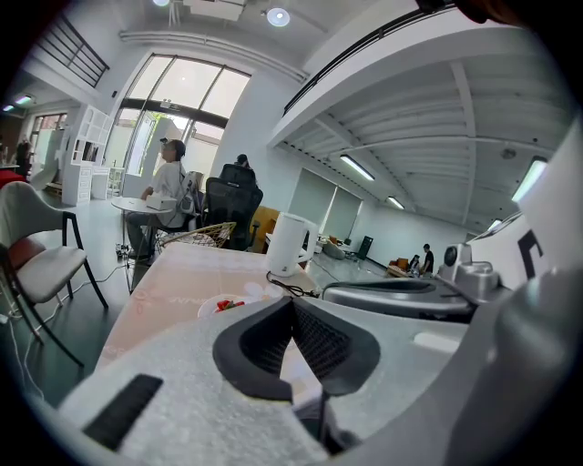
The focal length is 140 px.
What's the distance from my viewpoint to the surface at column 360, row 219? Looks like 5547 mm.
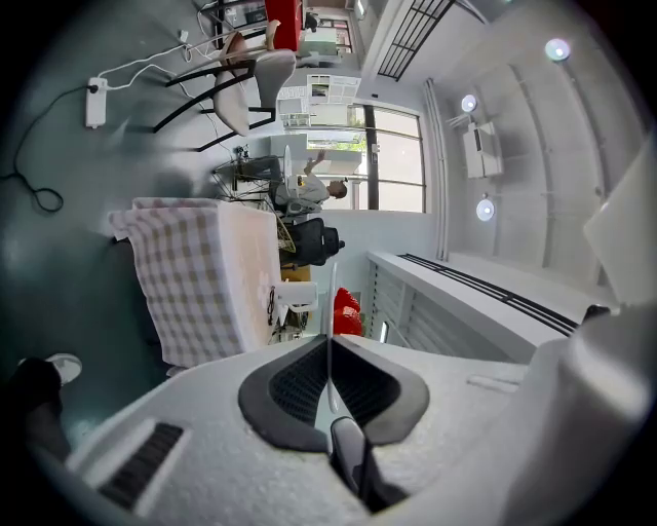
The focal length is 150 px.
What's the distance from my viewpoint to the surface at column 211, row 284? Looks like 384 mm.
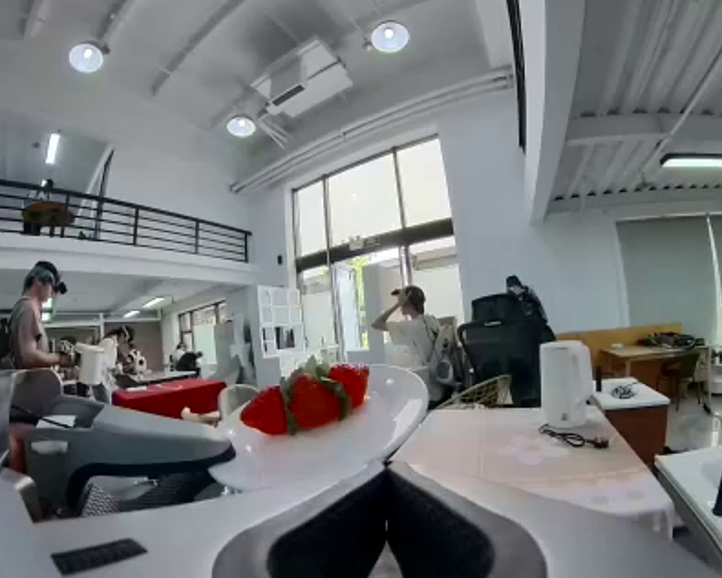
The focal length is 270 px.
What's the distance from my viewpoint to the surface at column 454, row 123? Looks like 4548 mm.
